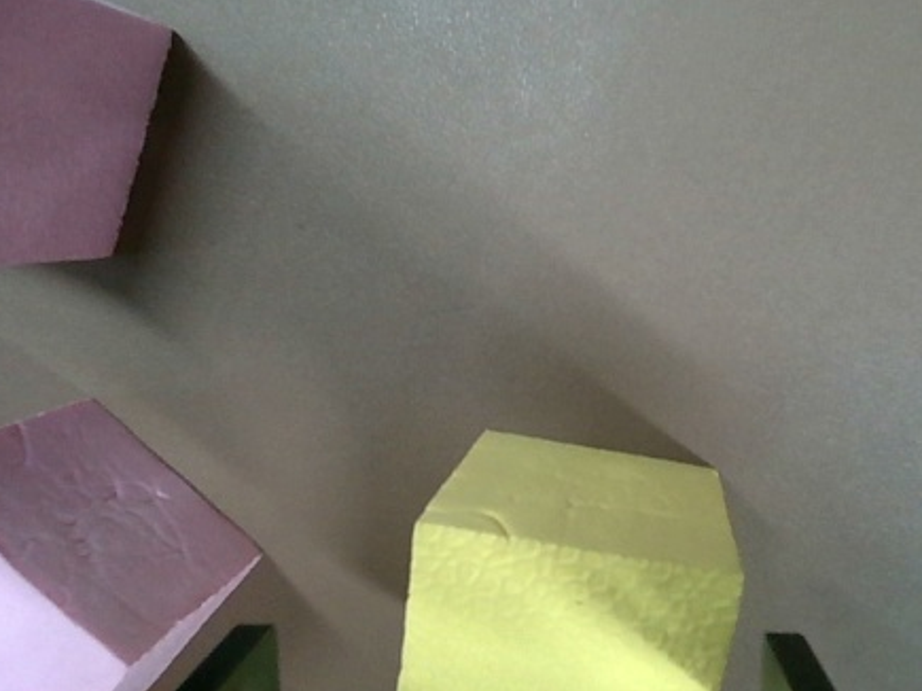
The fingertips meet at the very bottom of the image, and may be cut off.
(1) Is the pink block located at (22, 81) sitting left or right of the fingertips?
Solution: Left.
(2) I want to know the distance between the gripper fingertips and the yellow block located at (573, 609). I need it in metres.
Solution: 0.027 m.
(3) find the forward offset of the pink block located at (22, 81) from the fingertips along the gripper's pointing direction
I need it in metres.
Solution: 0.006 m.
